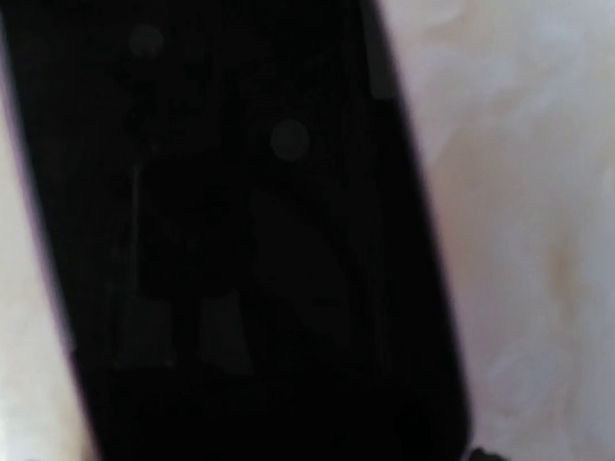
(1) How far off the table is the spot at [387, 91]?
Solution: 0.0 centimeters.
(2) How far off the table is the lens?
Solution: 10.9 centimeters.
